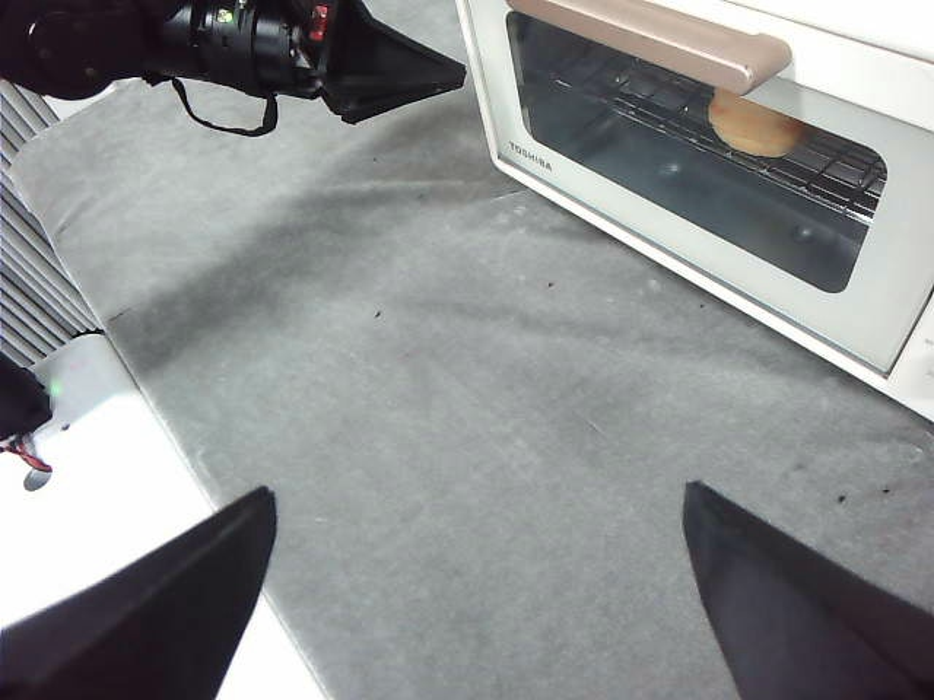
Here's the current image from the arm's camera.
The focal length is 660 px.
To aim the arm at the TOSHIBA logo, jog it 0.043 meters right and 0.028 meters up.
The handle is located 0.206 meters from the end effector's fingertips.
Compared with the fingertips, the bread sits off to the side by 0.138 meters right.
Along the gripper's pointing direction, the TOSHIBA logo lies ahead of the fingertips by 0.370 meters.
